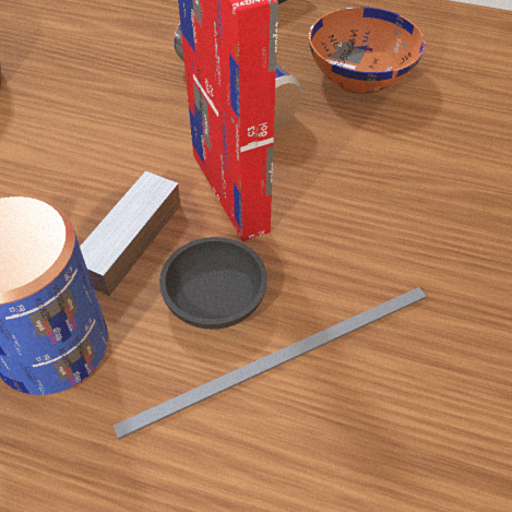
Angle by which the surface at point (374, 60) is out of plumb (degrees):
90°
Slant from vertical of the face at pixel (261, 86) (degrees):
0°
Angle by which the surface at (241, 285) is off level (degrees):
0°
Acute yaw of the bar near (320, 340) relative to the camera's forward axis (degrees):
63°
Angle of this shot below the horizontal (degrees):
52°
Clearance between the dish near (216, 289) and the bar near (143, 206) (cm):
3 centimeters
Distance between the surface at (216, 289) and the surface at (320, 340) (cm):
8 centimeters
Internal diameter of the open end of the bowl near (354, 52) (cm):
10 centimeters
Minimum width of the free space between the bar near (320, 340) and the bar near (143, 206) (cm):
9 centimeters
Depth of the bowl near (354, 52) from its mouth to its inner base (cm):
3 centimeters
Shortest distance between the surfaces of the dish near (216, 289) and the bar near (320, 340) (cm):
3 centimeters
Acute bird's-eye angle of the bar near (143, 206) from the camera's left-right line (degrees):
63°
